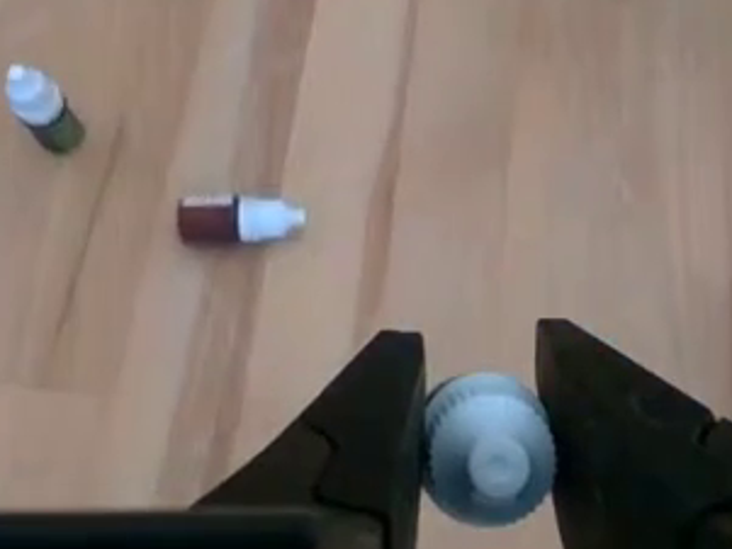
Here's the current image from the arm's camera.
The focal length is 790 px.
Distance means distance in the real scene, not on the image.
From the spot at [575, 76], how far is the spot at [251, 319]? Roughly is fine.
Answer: 18 centimetres
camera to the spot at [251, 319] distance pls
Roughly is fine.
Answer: 31 centimetres
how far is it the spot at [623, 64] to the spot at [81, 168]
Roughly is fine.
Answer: 24 centimetres
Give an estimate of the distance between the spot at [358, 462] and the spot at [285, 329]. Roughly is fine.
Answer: 24 centimetres
